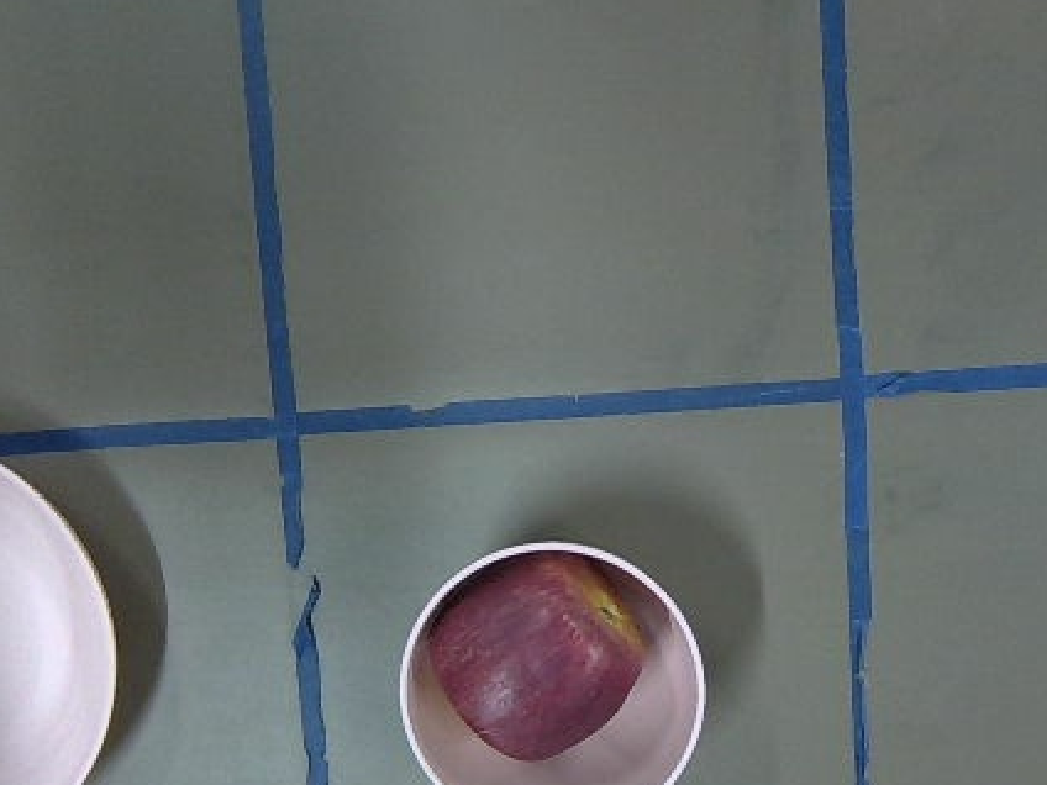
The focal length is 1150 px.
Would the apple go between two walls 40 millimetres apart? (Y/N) N
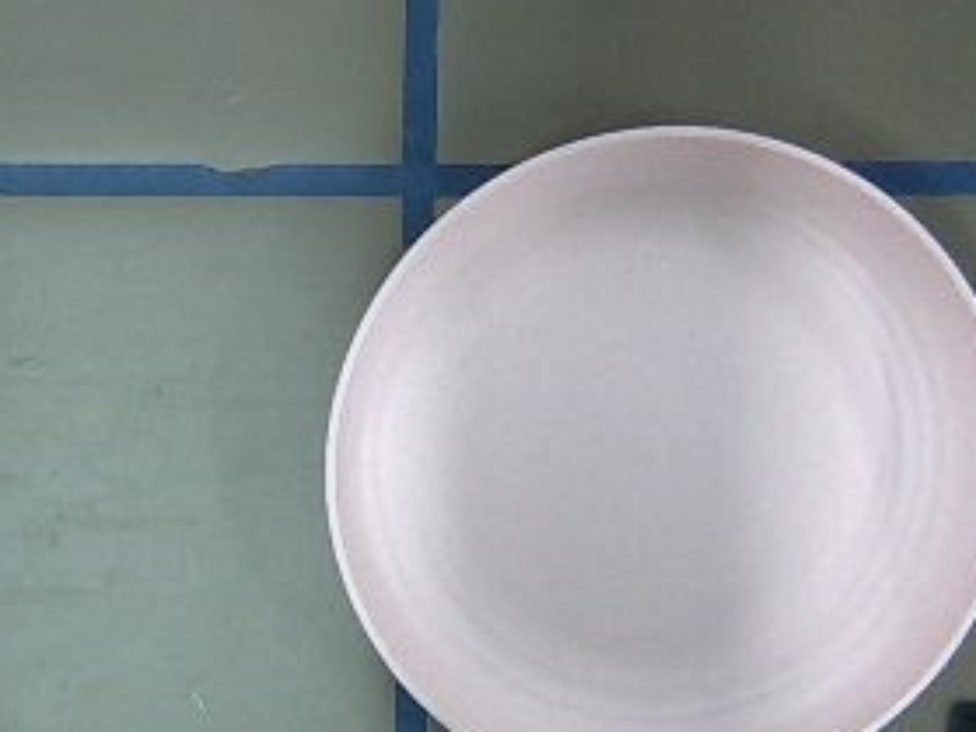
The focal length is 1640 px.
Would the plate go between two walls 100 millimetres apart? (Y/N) N
